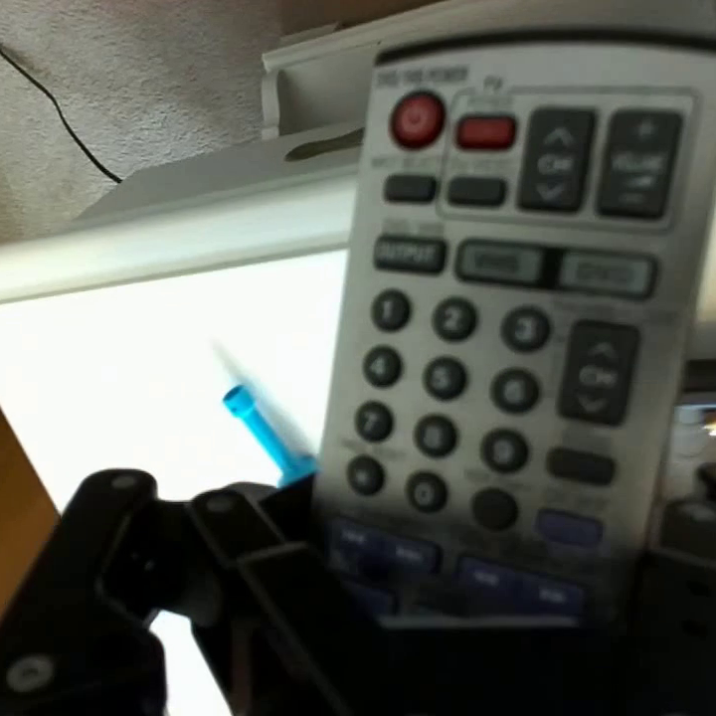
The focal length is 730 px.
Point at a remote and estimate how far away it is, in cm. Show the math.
Position in the image: (543, 155)
Endpoints: (343, 295), (685, 346)
Size in the image = √((685 - 343)² + (346 - 295)²) = 346 px
Real size ≈ 4.8 cm
Depth = focal length × real size / size in the image = 730 × 4.8 / 346 = 10.1 cm
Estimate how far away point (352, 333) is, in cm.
11.6
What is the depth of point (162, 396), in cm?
34.6
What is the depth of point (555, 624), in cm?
9.3
